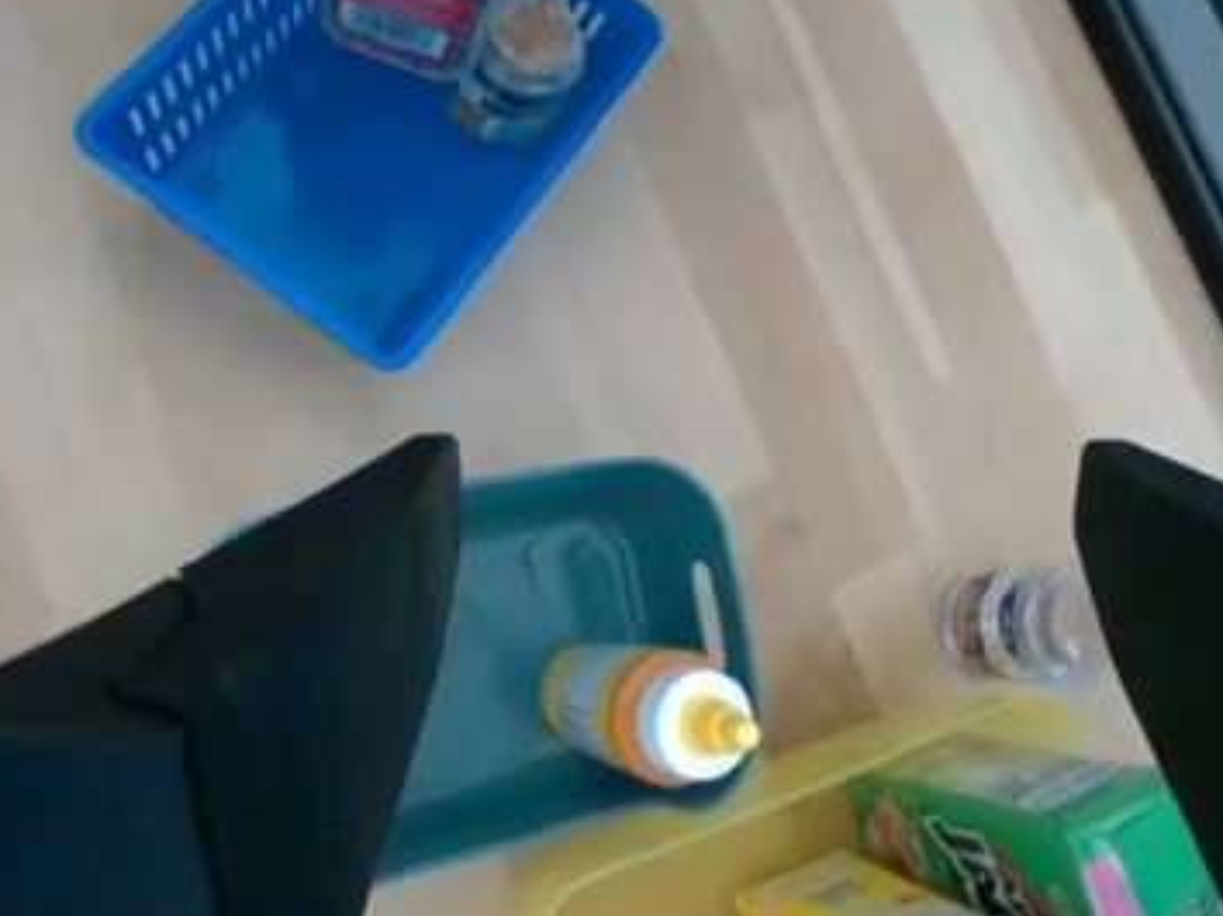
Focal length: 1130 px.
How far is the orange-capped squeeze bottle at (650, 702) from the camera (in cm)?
28.5
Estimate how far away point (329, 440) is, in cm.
36.5
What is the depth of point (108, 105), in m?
0.310
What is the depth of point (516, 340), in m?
0.397
